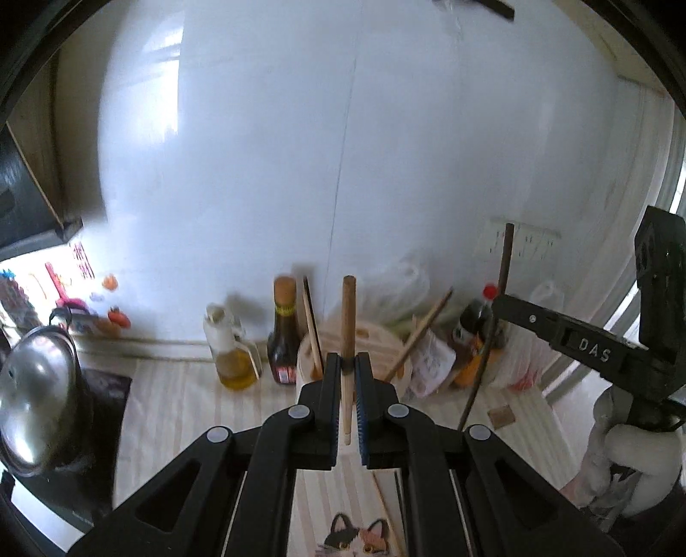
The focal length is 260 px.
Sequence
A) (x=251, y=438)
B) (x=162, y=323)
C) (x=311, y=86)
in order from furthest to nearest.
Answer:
(x=162, y=323), (x=311, y=86), (x=251, y=438)

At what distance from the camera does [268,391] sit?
1.520ft

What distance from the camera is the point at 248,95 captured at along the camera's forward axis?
0.726 ft

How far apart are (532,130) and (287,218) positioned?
0.413 meters

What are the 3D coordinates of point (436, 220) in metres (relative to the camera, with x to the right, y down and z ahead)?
(0.141, -0.111, 0.383)

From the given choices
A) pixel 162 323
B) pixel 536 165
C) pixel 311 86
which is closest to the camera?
pixel 311 86

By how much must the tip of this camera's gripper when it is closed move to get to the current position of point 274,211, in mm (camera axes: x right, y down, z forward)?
(-94, -143, 202)

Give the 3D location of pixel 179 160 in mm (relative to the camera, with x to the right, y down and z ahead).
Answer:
(-207, -164, 250)

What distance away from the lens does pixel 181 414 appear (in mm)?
387

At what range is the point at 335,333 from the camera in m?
0.347

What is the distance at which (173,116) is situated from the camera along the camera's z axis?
0.209 metres

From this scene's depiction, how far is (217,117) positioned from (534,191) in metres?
0.507

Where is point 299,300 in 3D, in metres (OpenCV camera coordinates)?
(-0.077, 0.015, 0.438)

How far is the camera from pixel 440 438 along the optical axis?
0.215 feet

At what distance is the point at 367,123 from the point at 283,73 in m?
0.120

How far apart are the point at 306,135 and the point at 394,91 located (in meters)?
0.121

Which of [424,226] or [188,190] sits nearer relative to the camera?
[188,190]

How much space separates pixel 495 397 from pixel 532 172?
480mm

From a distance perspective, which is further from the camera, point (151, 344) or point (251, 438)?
point (151, 344)

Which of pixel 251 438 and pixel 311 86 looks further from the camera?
pixel 311 86

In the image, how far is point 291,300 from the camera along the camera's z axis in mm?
363

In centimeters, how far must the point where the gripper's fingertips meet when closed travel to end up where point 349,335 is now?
1.3

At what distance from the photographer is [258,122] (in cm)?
24.8

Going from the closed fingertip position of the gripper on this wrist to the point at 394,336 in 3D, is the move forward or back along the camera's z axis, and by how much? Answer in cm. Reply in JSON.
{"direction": "forward", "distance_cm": 22.8}

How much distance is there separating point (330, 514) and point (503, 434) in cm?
39.0

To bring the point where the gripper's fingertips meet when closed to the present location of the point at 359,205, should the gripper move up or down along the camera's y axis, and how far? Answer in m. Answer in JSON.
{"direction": "up", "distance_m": 0.154}

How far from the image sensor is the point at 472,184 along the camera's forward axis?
34.7 centimetres
